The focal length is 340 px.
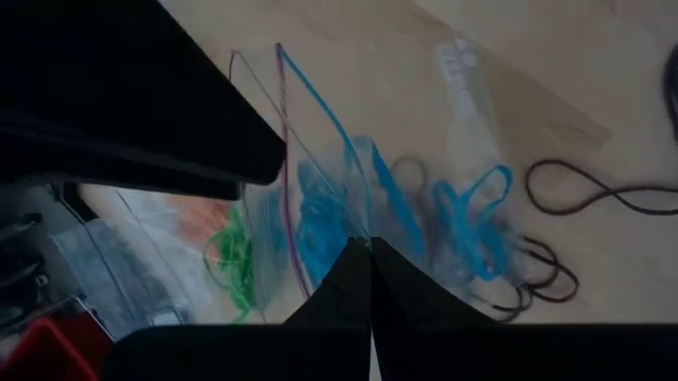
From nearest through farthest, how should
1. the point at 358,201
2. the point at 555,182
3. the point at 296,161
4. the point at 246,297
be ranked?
the point at 555,182, the point at 358,201, the point at 296,161, the point at 246,297

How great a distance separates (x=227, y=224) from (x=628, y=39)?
31.0 centimetres

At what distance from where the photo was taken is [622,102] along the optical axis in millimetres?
171

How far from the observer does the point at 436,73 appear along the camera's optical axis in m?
0.211

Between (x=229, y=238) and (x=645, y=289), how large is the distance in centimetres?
30.3

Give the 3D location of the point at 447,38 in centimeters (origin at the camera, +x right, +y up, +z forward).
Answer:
(6.3, 9.1, 20.1)

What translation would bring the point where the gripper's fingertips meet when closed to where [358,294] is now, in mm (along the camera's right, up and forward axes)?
(-7, -1, -41)

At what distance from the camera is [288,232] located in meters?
0.317

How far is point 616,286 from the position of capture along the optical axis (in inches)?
7.94

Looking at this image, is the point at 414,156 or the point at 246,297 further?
the point at 246,297

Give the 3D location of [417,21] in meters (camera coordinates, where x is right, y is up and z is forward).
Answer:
(0.046, 0.104, 0.206)

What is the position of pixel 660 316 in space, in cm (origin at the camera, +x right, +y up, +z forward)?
(18.4, -7.1, 19.6)

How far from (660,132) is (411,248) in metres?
0.155

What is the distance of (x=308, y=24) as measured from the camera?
0.242 metres

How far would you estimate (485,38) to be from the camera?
191mm

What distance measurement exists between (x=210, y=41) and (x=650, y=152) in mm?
315

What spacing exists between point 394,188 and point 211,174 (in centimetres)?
18.8

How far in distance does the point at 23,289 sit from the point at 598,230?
12.711 ft

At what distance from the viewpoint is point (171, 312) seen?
0.321 metres

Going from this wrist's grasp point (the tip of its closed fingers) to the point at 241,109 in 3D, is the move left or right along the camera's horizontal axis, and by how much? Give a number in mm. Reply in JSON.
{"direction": "left", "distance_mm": 33}

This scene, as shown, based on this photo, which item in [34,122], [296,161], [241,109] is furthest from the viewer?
[296,161]

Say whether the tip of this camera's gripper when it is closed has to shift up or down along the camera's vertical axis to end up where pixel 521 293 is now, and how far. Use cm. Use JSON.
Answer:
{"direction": "down", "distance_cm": 4.9}

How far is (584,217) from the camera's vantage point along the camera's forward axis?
0.197m

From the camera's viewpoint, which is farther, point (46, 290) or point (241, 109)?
point (46, 290)

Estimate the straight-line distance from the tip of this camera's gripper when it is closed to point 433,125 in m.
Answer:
0.139

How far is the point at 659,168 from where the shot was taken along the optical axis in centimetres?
17.3
